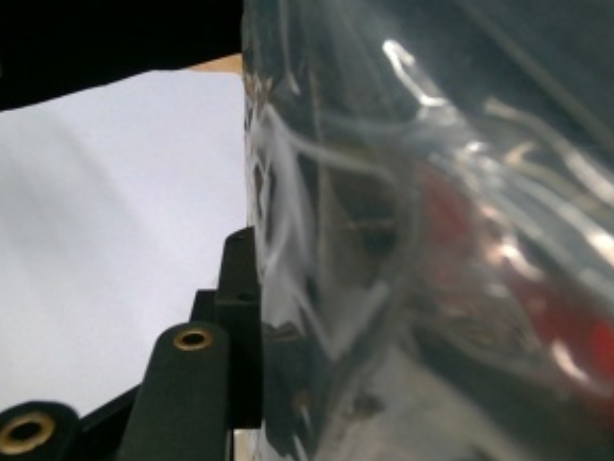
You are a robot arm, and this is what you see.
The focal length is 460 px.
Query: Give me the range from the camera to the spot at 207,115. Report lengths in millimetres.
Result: approximately 616 mm
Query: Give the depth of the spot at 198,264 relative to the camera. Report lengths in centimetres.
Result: approximately 44.2 cm
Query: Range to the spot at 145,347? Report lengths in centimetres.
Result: approximately 37.6 cm
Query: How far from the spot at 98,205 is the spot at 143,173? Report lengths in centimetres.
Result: approximately 6.8 cm
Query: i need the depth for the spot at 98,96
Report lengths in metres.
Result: approximately 0.620 m
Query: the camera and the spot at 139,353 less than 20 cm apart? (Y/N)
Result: N
